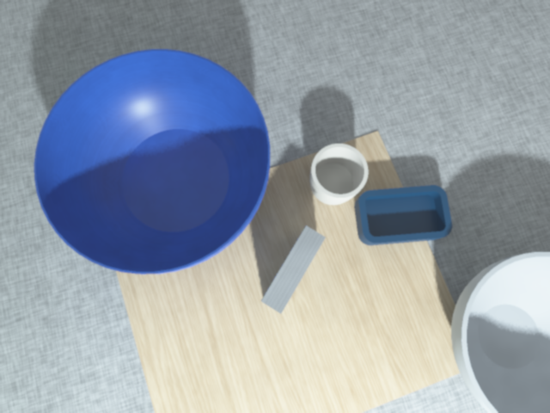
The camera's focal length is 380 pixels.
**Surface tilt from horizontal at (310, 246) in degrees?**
0

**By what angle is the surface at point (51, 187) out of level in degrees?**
82

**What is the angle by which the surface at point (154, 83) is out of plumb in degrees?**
27

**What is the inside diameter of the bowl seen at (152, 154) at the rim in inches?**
8.1

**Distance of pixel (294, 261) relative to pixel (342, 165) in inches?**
5.4

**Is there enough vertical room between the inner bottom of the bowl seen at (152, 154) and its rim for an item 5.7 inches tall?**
no

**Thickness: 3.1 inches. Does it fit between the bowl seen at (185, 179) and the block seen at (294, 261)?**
no

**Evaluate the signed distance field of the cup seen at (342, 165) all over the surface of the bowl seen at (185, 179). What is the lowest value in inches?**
1.7

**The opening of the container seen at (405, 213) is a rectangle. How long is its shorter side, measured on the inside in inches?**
1.7

